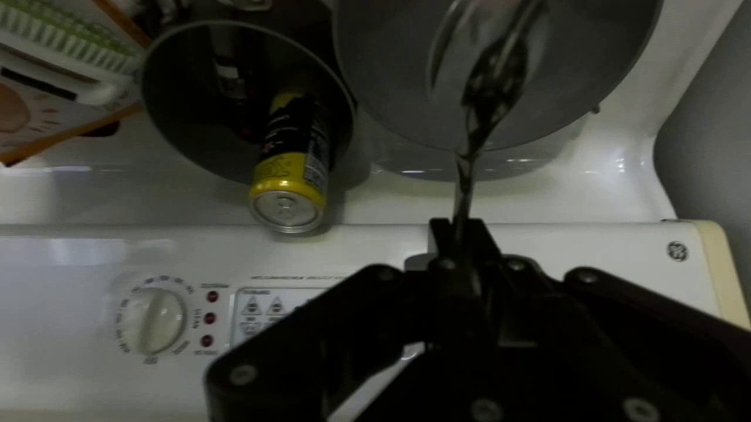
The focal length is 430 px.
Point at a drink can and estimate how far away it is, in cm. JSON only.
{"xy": [290, 170], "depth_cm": 31.5}
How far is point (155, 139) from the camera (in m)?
0.447
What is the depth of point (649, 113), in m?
0.431
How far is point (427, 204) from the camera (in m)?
0.451
